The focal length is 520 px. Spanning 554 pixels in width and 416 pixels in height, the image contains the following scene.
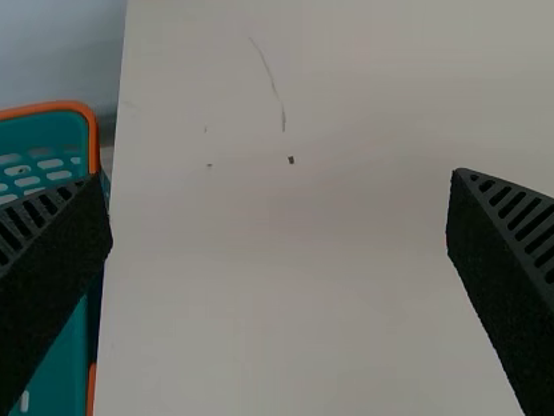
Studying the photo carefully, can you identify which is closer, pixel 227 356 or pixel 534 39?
pixel 227 356

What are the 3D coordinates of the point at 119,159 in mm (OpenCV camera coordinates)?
(-114, -36, 383)

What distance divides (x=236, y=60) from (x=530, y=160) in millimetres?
233

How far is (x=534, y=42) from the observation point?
0.386 metres

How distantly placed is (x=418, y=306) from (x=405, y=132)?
0.125 metres

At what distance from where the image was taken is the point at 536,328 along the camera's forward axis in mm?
82

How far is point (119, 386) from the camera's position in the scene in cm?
31.0

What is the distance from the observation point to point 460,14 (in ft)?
1.339

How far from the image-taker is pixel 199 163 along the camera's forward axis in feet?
1.220

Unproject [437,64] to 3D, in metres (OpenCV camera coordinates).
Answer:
(0.124, -0.110, 0.387)

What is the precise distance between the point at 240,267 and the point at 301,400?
0.088 m

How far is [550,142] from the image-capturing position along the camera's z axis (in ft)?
1.128

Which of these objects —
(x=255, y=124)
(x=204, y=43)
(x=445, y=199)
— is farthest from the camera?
(x=204, y=43)

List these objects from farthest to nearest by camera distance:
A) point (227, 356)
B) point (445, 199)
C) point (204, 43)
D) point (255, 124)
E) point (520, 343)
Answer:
1. point (204, 43)
2. point (255, 124)
3. point (445, 199)
4. point (227, 356)
5. point (520, 343)

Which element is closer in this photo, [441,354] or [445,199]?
[441,354]

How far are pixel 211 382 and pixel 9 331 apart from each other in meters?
0.225

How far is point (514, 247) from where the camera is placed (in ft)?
0.294

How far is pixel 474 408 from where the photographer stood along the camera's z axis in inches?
10.92

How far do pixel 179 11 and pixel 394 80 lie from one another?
20.0 cm

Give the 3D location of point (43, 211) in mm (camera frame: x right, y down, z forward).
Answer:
(-47, 0, 108)

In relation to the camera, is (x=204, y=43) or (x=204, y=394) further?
(x=204, y=43)

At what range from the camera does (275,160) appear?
36.5 cm

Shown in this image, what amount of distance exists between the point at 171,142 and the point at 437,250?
0.664ft
